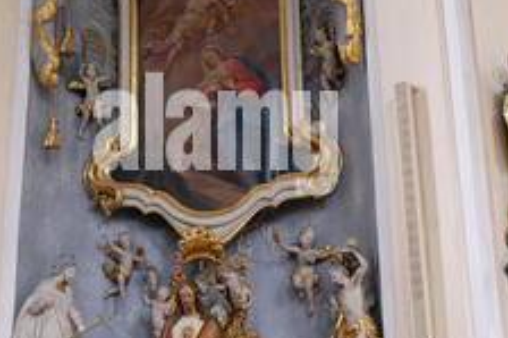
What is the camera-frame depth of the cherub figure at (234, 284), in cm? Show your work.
Edges: (227, 262), (242, 310)
Physical size across the view ≈ 33.7 cm
Size in the image = √((242 - 227)² + (310 - 262)²) = 50 px
Focal length ≈ 890 px
Depth = focal length · physical size / size in the image = 890 · 33.7 / 50 = 599.9 cm
